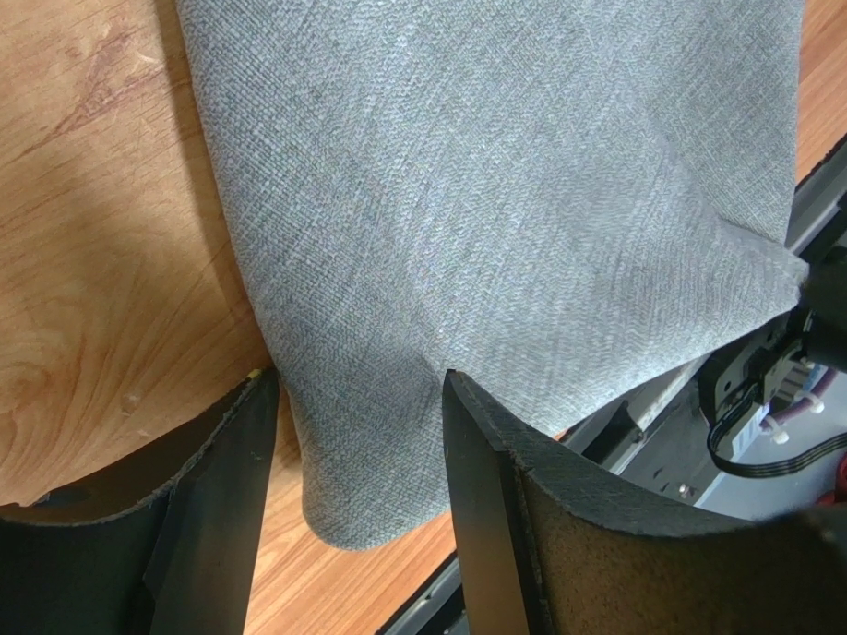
how far is the cloth seen at column 502, row 137 in front of gripper along the direction its pointing
Roughly is fine. 6 centimeters
How big is the sideways gap from the hand to the cloth seen at column 502, row 137, and which way? Roughly is fine. 4 centimeters to the right
